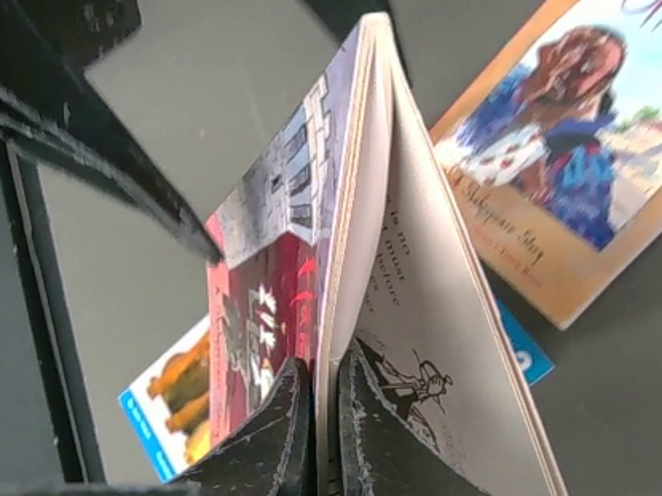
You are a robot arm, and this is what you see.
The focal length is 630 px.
Find out if the point at (201,342) is farther than 500 mm from the camera
True or false?
False
Find out if the point at (177,372) is farther than 200 mm from the camera
True or false?
True
Find out if the point at (492,418) is farther than 210 mm from the camera
True or false?
False
Find out if the point at (289,228) is farther than 100 mm from the camera
True or false?
True
